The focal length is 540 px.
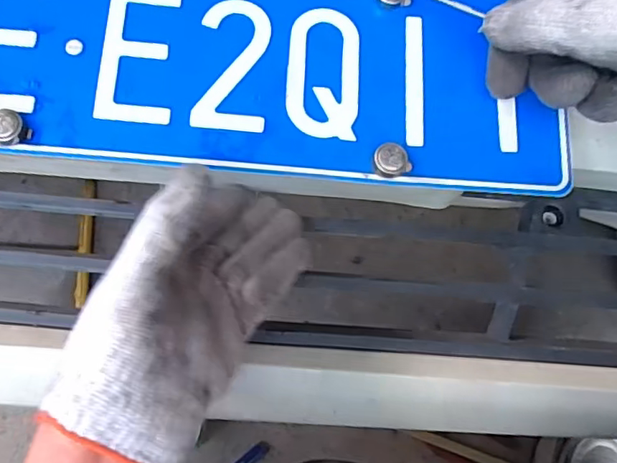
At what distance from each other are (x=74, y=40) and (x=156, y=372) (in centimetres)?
21.1

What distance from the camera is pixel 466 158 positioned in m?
0.33

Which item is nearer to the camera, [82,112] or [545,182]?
[82,112]

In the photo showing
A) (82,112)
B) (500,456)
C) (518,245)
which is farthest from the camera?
(500,456)

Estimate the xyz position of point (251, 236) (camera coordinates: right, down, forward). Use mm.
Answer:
(-35, 3, 322)

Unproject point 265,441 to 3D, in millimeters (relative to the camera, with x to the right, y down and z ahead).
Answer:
(-55, 255, 660)

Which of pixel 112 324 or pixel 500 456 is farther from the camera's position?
pixel 500 456

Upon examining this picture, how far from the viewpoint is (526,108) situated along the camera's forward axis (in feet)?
1.11

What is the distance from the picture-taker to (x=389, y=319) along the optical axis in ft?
2.17

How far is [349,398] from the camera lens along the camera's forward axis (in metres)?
0.34

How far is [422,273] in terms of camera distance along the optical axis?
0.67 m

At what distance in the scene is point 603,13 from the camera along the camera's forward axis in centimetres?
24.4

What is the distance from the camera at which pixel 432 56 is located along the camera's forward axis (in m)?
0.34

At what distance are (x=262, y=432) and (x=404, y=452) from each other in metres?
0.17

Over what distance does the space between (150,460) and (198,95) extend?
0.20 metres

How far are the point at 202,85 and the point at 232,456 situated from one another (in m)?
0.50

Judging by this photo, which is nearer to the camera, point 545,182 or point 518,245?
point 545,182

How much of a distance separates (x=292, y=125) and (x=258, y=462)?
18.91 inches

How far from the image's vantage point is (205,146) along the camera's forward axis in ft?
1.02

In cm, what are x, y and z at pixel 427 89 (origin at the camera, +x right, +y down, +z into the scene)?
(7.3, -8.9, 33.9)

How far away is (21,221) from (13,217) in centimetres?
1.2

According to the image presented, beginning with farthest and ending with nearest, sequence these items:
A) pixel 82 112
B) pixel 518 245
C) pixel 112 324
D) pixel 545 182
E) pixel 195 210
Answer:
1. pixel 518 245
2. pixel 545 182
3. pixel 82 112
4. pixel 195 210
5. pixel 112 324

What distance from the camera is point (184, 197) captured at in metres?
0.24
